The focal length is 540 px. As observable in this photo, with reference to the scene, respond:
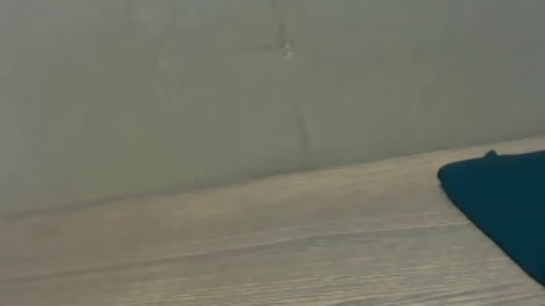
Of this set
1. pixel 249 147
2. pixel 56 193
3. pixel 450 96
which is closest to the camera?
pixel 450 96

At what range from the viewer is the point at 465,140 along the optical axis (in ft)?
2.025

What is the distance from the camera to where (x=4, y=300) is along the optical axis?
53.5 centimetres

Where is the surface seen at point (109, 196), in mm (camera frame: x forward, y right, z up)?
(715, -216, -59)

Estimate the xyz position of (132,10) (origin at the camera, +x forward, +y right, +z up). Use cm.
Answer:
(61.3, -15.5, 15.7)

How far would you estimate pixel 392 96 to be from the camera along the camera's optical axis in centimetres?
61.1

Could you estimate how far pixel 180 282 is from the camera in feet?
1.601

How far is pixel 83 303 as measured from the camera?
49.2 cm

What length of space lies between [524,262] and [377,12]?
0.309 meters

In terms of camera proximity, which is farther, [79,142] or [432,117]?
[79,142]

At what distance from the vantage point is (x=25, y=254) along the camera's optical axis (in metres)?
0.624

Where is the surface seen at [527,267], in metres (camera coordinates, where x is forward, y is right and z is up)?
(0.383, 0.190, -0.085)

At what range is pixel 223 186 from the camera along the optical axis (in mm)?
672

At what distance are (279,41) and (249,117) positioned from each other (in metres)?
0.097

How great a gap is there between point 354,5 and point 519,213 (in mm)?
276

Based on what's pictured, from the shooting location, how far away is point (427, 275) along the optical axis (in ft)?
1.337

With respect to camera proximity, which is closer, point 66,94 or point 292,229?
point 292,229

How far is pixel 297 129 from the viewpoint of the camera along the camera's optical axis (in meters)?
0.642

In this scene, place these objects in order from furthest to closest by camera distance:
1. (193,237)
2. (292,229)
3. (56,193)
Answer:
(56,193) > (193,237) > (292,229)

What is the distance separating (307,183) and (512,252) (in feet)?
0.863

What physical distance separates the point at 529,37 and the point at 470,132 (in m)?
0.118

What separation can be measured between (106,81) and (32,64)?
0.091 meters

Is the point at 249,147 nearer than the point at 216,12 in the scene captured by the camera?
No
